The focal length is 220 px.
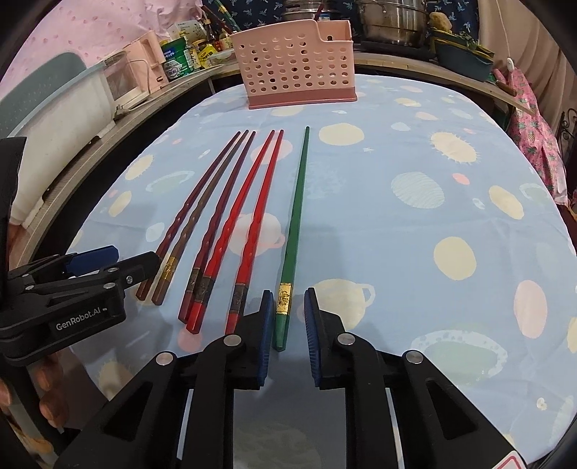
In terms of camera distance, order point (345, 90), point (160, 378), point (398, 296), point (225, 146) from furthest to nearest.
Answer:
point (345, 90) > point (225, 146) > point (398, 296) > point (160, 378)

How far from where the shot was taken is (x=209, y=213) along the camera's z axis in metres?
0.188

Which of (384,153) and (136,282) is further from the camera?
(384,153)

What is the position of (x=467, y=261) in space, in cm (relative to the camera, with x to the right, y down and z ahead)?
(12.3, 1.3, 11.8)

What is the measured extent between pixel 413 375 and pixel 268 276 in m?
0.107

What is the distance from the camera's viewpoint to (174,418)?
0.143ft

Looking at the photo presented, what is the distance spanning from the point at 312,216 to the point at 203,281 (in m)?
0.092

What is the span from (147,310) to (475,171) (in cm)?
32.9

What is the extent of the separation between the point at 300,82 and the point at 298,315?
1.088 ft

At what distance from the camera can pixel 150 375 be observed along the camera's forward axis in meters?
0.051

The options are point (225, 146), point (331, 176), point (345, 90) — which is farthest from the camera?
point (345, 90)

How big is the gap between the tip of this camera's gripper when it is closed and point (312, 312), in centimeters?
3.9

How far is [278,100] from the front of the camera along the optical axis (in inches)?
12.35

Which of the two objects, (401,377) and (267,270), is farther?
(267,270)

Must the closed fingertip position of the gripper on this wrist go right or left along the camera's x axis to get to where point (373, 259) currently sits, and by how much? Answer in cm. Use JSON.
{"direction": "right", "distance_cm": 5.2}

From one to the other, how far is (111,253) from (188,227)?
0.086 m

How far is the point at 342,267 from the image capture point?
0.450 ft

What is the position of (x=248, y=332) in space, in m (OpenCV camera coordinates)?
(-0.016, 0.035, 0.081)

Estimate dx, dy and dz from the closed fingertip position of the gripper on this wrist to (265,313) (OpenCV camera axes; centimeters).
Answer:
(-1.2, -0.6, -3.6)

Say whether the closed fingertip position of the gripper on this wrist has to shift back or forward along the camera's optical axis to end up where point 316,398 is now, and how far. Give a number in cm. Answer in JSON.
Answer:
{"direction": "back", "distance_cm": 3.5}

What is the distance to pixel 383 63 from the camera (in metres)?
0.421

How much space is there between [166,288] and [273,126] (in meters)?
0.233

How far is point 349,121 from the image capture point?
0.248 metres

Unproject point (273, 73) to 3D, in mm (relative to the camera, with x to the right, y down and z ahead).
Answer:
(-25, -264, 275)

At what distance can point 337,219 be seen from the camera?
160mm

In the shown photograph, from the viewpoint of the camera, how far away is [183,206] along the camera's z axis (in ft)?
0.654
